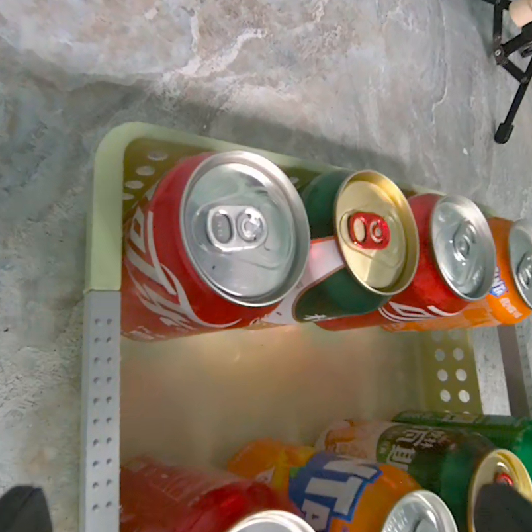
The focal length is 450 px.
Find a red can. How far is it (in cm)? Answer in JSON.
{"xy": [217, 243], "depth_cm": 15.2}
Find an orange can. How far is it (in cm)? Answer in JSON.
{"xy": [384, 524], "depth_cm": 16.5}
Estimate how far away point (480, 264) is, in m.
0.238
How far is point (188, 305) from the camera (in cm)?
15.4
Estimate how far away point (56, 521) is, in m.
0.210
